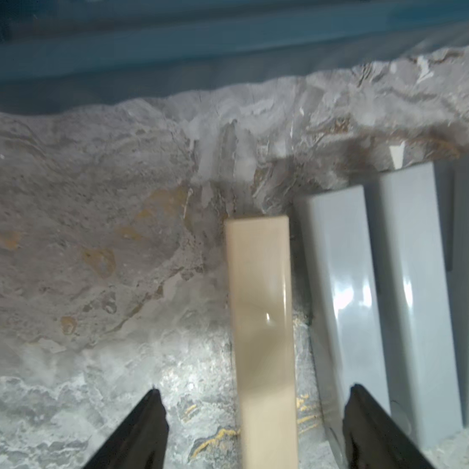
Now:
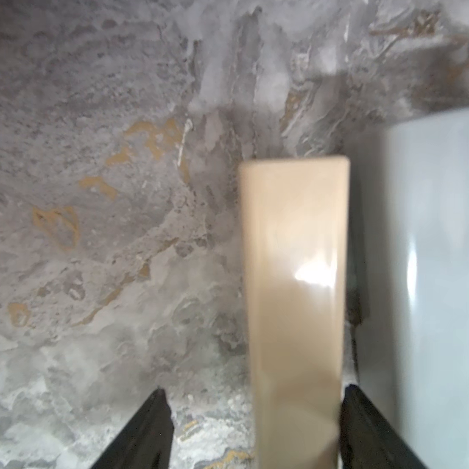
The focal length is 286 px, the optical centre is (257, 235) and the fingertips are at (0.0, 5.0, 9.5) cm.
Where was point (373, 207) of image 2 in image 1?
[308, 247]
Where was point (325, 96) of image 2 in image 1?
[280, 171]
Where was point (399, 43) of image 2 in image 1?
[325, 137]
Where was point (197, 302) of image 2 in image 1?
[196, 312]
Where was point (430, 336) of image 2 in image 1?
[351, 337]
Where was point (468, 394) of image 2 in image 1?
[380, 371]
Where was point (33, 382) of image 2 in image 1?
[75, 377]
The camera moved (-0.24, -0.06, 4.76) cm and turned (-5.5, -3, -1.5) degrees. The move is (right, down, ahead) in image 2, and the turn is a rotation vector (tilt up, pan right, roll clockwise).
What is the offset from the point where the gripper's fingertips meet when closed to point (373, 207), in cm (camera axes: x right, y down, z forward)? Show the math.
Match in image 1: (308, 247)
Lens distortion: small
Without the rotation = (308, 247) rotated by (5.5, 3, 1.5) degrees = (324, 221)
Disparity in x = 324 - 373 = -49 px
Pixels from centre = 324 - 257 = 67 px
Depth = (focal length * move right - pixels from centre * move ahead) / disparity = (286 * (-0.24) - 67 * 4.76) / (-49) = (-68.64 - 318.92) / (-49) = -387.56 / (-49) = 7.9 cm
Right of the camera = (x - centre x) * depth / focal length = (373 - 257) * 7.9 / 286 = 3.2 cm
Down from the camera = (y - centre y) * depth / focal length = (207 - 235) * 7.9 / 286 = -0.8 cm
Offset = (right, down, depth) - fingertips = (3.2, -0.8, 7.9) - (0.0, 5.0, 9.5) = (3.2, -5.8, -1.6) cm
Is that point where the fingertips would close? no
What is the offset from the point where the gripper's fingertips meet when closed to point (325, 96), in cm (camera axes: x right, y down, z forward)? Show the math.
Match in image 1: (280, 171)
Lens distortion: small
Without the rotation = (280, 171) rotated by (5.5, 3, 1.5) degrees = (298, 142)
Disparity in y = 142 - 96 = 46 px
Pixels from centre = 142 - 235 = -93 px
Depth = (focal length * move down - pixels from centre * move ahead) / disparity = (286 * (-0.06) - (-93) * 4.76) / 46 = (-17.16 - (-442.68)) / 46 = 425.52 / 46 = 9.3 cm
Right of the camera ≈ 2.2 cm
Down from the camera ≈ -4.2 cm
Offset = (right, down, depth) - fingertips = (2.2, -4.2, 9.3) - (0.0, 5.0, 9.5) = (2.2, -9.2, -0.2) cm
Is that point where the fingertips would close? no
